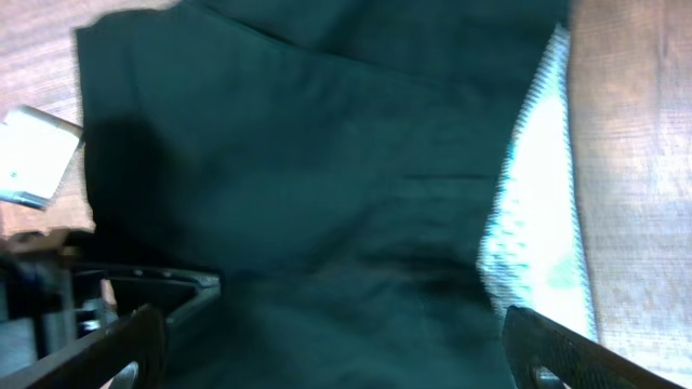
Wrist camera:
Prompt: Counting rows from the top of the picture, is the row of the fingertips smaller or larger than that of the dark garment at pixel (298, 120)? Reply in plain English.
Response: The row number is larger for the fingertips.

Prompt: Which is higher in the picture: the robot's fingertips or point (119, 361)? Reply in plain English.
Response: In the picture, the robot's fingertips appear higher than point (119, 361).

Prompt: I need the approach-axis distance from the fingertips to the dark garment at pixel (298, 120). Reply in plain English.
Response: Around 13.8 cm forward.

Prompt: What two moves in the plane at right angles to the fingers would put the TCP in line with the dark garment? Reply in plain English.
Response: Move 2.7 cm to the left and 2.3 cm up.

